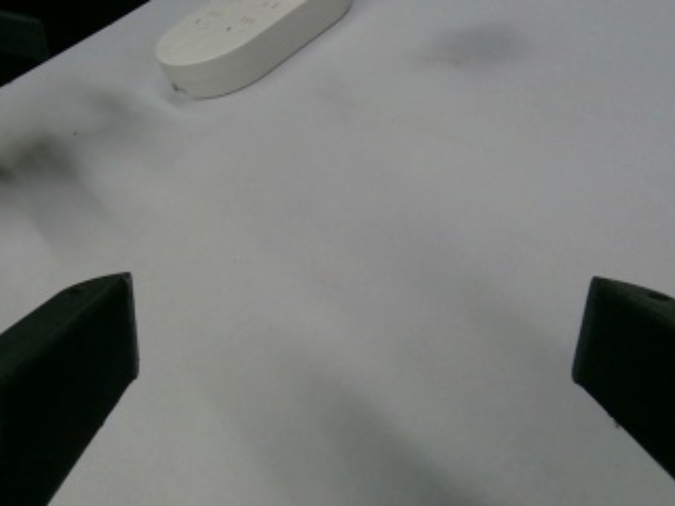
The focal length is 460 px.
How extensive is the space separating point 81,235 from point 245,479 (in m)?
0.194

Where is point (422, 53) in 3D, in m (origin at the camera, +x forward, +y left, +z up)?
(0.317, -0.058, 0.136)

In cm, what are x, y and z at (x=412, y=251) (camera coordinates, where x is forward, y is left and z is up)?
(21.5, -3.4, 0.0)

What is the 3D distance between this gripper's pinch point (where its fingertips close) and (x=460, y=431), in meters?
0.085

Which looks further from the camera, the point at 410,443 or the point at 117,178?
the point at 117,178

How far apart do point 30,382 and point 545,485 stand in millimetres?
149

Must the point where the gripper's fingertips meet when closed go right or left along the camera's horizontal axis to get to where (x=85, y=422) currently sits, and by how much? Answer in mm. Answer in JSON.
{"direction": "left", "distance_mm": 42}

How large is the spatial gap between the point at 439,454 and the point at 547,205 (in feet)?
0.399

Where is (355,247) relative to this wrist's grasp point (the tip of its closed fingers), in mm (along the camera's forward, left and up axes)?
(111, -7, 9)

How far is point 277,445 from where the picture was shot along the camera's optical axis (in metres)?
0.172

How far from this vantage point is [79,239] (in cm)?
27.6

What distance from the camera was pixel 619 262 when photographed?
189 millimetres

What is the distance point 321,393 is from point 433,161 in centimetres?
13.7

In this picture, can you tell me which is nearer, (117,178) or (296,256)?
(296,256)

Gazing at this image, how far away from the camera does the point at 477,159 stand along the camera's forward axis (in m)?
0.242

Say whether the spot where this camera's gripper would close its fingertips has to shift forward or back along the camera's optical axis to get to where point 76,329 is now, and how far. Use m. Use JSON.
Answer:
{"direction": "back", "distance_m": 0.044}

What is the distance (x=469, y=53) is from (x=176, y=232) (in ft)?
0.719

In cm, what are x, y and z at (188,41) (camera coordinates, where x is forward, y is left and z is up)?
(34.8, 11.6, 16.5)

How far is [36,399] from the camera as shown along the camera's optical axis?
0.060m

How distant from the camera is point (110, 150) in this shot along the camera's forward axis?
333mm

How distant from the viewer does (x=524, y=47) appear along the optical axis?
0.964 feet

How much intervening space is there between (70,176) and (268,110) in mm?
155

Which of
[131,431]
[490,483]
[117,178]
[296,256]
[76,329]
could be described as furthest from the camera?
[117,178]

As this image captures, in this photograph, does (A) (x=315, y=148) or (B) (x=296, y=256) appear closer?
(B) (x=296, y=256)

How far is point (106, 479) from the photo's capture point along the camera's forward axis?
7.00 inches

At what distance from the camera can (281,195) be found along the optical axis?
259 millimetres

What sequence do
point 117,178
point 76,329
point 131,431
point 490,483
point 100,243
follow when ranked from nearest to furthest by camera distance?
point 76,329 → point 490,483 → point 131,431 → point 100,243 → point 117,178
